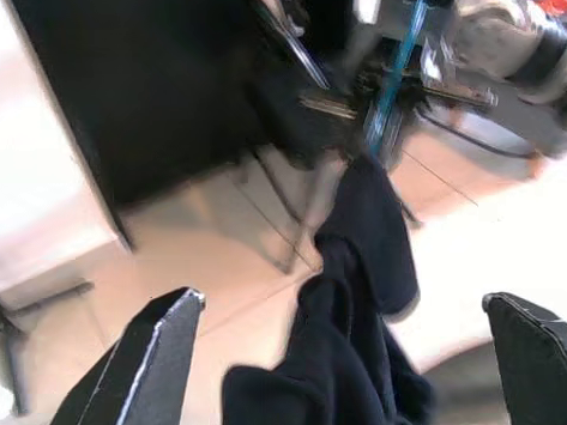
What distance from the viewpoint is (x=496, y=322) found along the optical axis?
0.104 meters

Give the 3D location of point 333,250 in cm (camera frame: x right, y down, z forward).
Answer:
(2.7, 2.1, 26.4)

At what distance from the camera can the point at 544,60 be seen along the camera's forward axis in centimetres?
34.9

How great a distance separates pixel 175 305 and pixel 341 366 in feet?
0.497

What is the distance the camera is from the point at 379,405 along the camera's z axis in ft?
0.744

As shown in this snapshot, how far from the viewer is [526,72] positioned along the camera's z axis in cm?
35.6

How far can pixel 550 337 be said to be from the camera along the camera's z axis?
8.1 cm

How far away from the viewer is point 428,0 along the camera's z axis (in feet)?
0.888

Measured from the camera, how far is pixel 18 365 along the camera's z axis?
41.73 inches

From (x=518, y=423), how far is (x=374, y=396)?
14.3 cm

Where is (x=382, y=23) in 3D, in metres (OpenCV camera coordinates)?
(0.058, -0.110, 0.285)

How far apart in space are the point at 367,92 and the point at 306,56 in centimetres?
71.6

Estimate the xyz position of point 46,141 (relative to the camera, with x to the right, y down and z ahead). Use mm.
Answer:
(-494, -146, 1045)

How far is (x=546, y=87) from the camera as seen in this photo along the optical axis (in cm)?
36.0

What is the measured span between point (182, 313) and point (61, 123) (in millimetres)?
1064

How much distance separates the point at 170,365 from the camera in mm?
89
